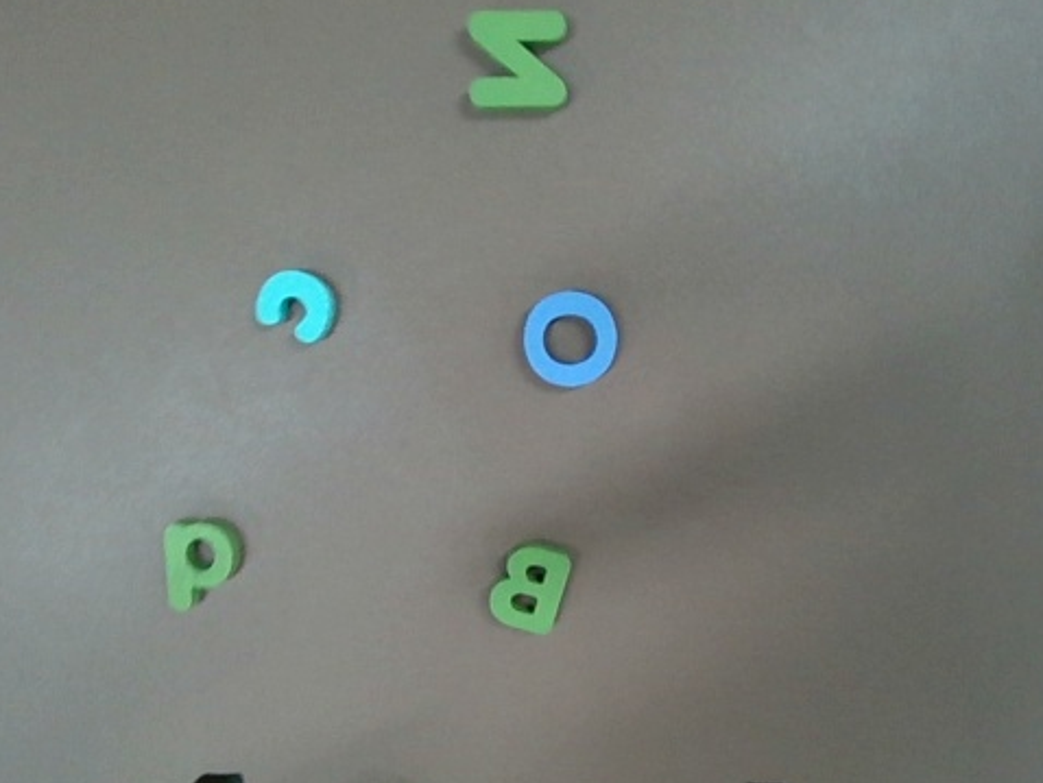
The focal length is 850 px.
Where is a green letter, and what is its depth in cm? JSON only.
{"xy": [524, 603], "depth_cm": 31.7}
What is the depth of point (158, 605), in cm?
31.3
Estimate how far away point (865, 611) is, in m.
0.32
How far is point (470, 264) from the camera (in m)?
0.29
